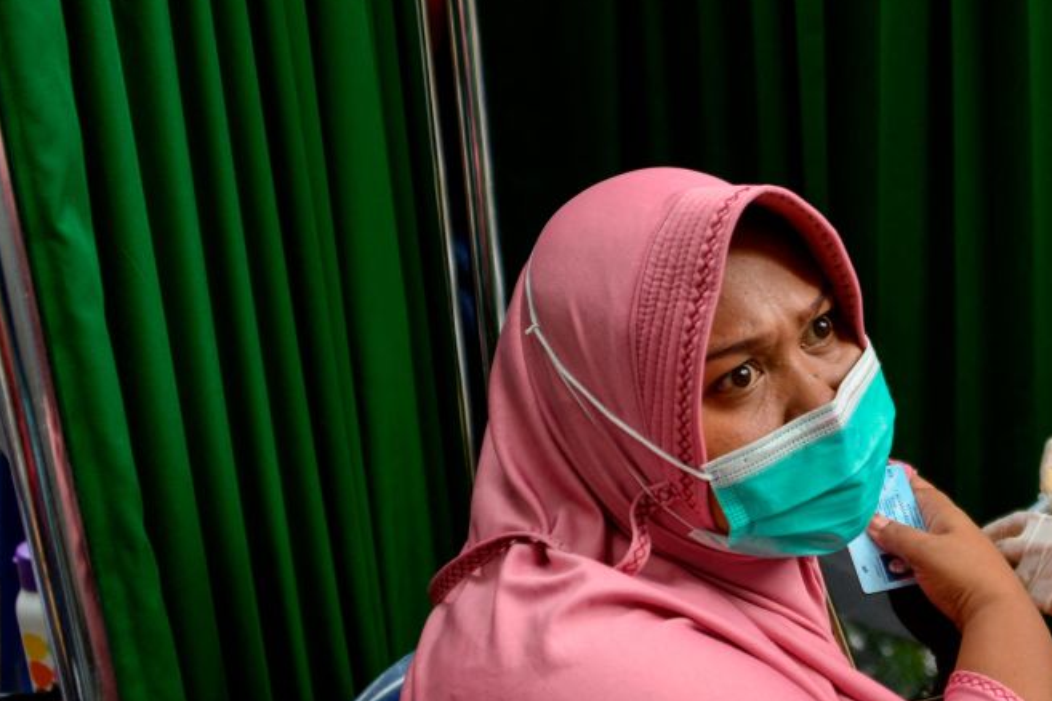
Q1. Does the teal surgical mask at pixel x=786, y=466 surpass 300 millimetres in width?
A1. no

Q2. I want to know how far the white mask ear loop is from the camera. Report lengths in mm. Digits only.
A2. 1158

